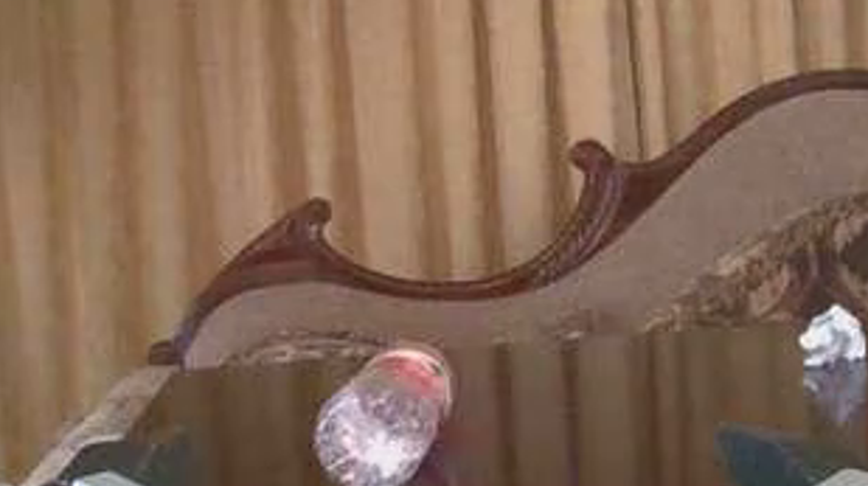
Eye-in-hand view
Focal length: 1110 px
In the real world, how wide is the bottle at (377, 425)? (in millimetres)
I'd put it at 63 millimetres.
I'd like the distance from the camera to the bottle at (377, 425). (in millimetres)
Around 641 millimetres.
